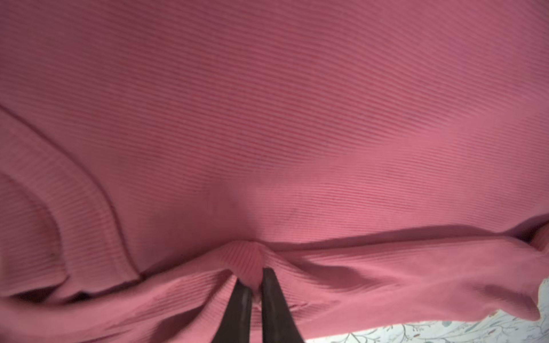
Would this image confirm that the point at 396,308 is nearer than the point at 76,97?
No

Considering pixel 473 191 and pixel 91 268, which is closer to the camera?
pixel 91 268

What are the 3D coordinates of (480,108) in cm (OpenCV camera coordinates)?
(9.7, -2.5, 8.4)

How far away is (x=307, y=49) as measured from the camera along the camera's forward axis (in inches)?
2.69

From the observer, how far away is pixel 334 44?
68 mm

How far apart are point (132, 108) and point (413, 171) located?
0.126 m

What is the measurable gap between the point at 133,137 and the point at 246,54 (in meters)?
0.050

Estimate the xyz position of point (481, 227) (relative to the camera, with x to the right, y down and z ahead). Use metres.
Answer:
(0.141, 0.034, 0.122)

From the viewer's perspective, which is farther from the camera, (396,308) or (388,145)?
(396,308)

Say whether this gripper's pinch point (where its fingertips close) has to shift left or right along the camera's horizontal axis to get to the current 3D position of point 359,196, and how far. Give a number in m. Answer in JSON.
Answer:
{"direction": "right", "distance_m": 0.051}

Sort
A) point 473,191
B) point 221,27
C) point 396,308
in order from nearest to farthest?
point 221,27 → point 473,191 → point 396,308

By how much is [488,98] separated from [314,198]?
8.4cm

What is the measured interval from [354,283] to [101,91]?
15.3 centimetres

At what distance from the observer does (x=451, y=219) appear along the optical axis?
117 millimetres

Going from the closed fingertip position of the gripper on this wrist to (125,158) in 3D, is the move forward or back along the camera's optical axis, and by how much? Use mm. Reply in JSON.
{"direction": "back", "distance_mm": 20}

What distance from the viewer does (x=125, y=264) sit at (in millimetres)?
90

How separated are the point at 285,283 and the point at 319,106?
8.9 centimetres

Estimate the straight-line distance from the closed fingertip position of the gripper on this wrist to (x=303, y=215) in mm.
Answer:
37

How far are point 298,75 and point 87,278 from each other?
12.3 cm

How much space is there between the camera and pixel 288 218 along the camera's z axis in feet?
0.321

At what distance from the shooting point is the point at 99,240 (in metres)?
0.083

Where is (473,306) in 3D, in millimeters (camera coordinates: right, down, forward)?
(184, 109, 165)

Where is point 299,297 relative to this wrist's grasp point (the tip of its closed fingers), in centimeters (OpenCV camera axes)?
(2.5, 2.2, 2.3)

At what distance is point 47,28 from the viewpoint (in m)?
0.056

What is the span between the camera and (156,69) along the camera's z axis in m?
0.065

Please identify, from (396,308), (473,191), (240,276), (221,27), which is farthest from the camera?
(396,308)

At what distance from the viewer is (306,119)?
3.08 inches
